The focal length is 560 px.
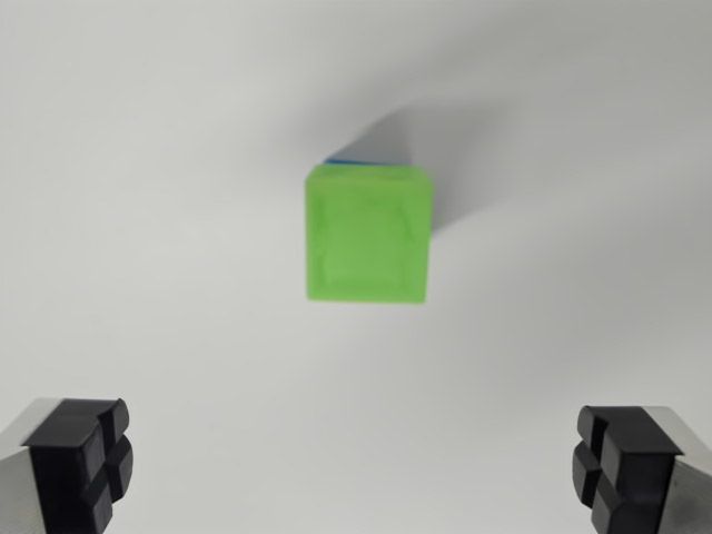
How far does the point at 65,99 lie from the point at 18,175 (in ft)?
0.181

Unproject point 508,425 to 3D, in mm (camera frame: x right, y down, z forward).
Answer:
(99, 107, 388)

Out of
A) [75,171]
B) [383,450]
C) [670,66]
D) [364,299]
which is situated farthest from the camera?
[383,450]

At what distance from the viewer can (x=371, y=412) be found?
0.385 metres

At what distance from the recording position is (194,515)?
41.0 centimetres

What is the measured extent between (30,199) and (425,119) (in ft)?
0.790

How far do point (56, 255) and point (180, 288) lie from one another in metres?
0.078

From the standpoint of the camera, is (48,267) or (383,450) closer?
(48,267)

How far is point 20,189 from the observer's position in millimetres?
340

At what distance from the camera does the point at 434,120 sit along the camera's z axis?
326 mm

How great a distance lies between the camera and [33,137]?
33.0cm

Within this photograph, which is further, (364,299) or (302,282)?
(302,282)

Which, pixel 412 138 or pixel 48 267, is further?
pixel 48 267

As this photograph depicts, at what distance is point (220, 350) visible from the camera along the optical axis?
1.219 feet

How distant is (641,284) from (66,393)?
382mm

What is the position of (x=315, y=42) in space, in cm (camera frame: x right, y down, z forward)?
(-2.7, -12.5, 31.3)

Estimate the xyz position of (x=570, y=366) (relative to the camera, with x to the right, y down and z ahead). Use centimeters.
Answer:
(13.6, 6.5, 37.4)

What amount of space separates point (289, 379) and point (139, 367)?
0.099 meters

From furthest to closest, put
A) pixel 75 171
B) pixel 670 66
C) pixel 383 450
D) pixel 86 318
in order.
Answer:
pixel 383 450 → pixel 86 318 → pixel 75 171 → pixel 670 66

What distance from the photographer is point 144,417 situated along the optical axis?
1.268 feet

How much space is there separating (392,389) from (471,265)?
0.100m

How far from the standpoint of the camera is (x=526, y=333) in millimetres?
366

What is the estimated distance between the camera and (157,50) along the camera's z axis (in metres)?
0.315
